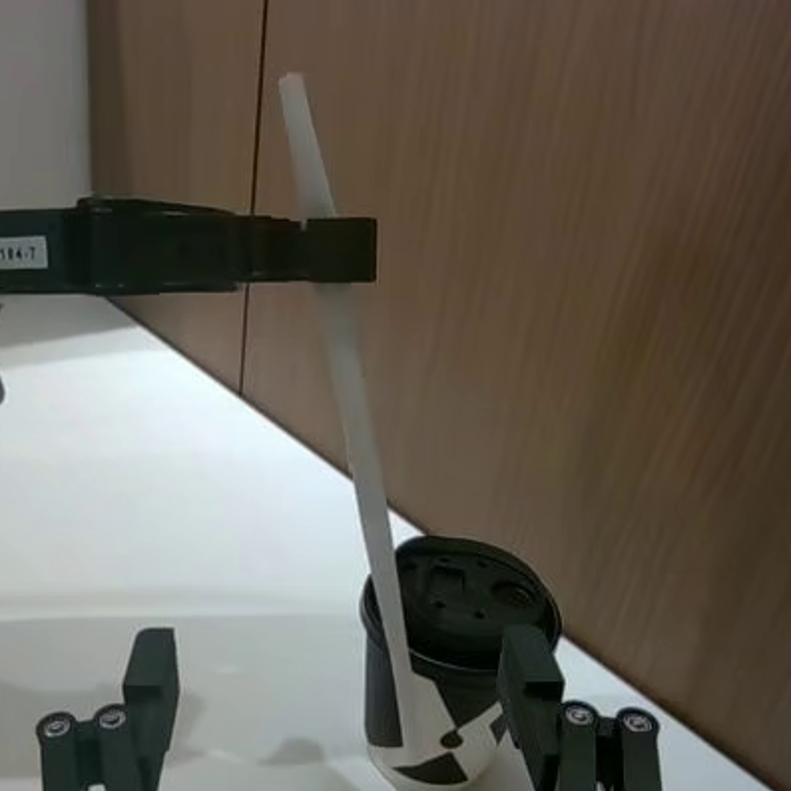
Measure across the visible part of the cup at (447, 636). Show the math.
Real size ~ 12.1 cm
Edges: (378, 765), (495, 548)
Apparent size = sqrt((495 - 378)**2 + (765 - 548)**2) = 247 px
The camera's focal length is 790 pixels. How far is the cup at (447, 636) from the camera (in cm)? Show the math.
Distance from the camera = focal length * real size / apparent size = 790 * 12.1 / 247 = 38.7 cm
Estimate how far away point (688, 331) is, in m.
0.39
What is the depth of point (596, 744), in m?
0.14
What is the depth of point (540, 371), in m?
0.47
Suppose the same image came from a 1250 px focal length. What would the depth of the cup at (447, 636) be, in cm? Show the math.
Distance from the camera = focal length * real size / apparent size = 1250 * 12.1 / 247 = 61.2 cm
